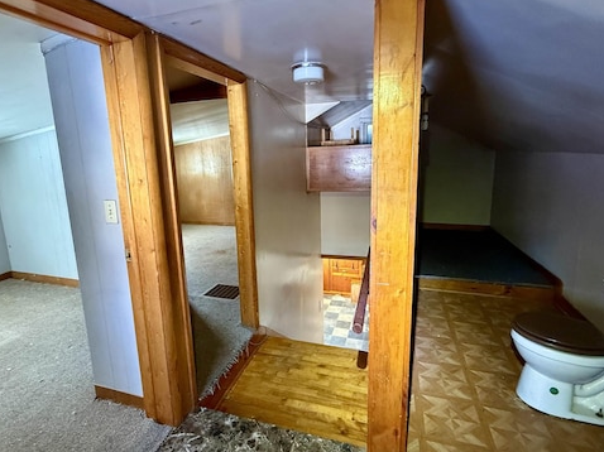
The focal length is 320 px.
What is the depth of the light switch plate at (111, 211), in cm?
158.6
